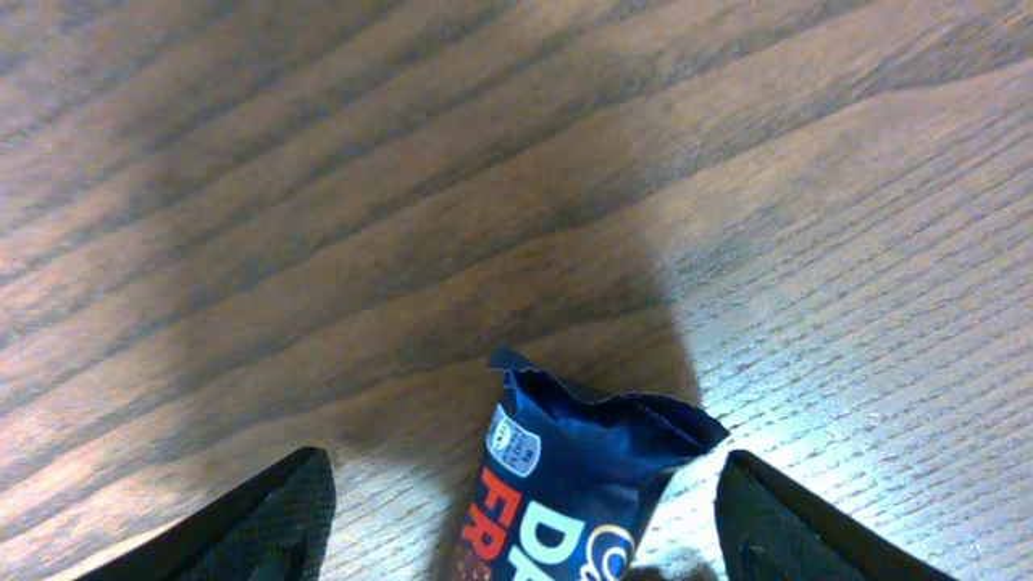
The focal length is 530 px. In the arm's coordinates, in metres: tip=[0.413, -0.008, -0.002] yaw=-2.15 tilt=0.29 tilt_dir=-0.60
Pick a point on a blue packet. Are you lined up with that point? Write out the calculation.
Blue packet: pixel (583, 457)
Going straight down, the gripper lands at: (515, 477)
Offset right in the image ≈ 0.011 m
Offset up in the image ≈ 0.009 m
Image right, in the arm's axes = (cos(yaw), sin(yaw)) = (cos(-2.15), sin(-2.15)) = (-0.547, -0.837)
Image up, in the arm's axes = (-sin(yaw), cos(yaw)) = (0.837, -0.547)
Move = offset right · image right + offset up · image up = 0.011 · (-0.547, -0.837) + 0.009 · (0.837, -0.547) = (0.002, -0.014) m
New position = tip + move = (0.413, -0.008) + (0.002, -0.014) = (0.415, -0.022) m
Length of the move = √(0.002² + (-0.014)²) = 0.014 m
Lined up (within 0.02 m)? 0.014 < 0.02, so yes
